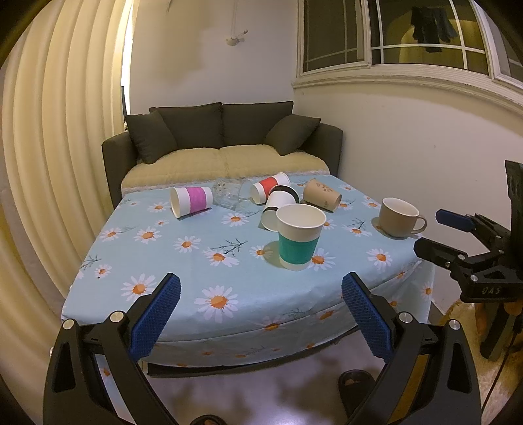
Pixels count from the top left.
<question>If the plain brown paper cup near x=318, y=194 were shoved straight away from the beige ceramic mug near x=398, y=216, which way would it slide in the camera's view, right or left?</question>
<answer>left</answer>
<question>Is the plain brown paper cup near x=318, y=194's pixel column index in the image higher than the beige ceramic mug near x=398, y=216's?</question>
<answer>no</answer>
